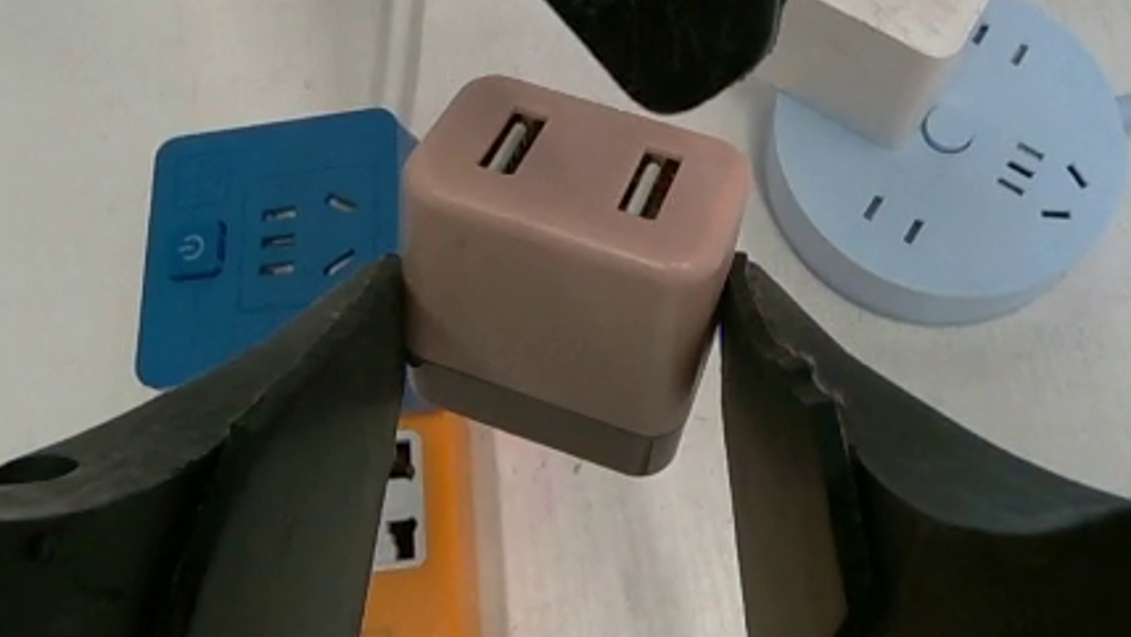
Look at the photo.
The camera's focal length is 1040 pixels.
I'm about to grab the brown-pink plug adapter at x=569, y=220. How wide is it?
Best guess: 0.04 metres.
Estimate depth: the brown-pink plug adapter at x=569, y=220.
It's about 0.12 metres away.
